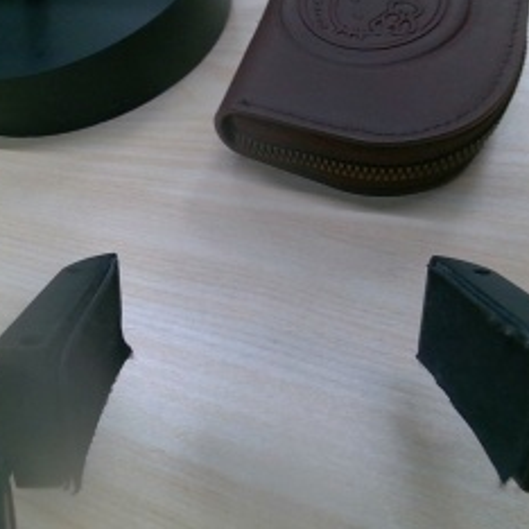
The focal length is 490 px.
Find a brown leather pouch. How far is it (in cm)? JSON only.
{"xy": [374, 87], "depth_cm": 14.4}
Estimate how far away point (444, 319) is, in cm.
9.0
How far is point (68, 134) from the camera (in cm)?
19.8
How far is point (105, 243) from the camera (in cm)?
16.5
